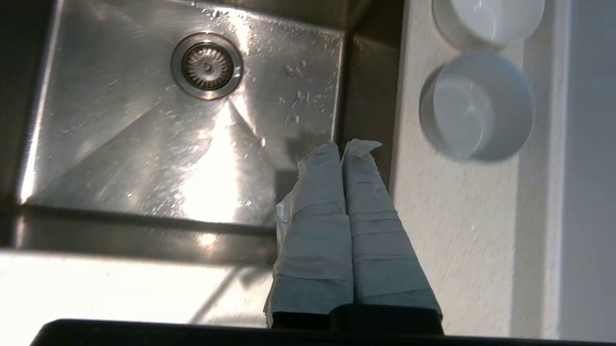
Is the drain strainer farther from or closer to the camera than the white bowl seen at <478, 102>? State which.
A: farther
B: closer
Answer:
A
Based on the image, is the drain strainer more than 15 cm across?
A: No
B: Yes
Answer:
A
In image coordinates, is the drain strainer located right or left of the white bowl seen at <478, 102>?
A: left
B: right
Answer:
A
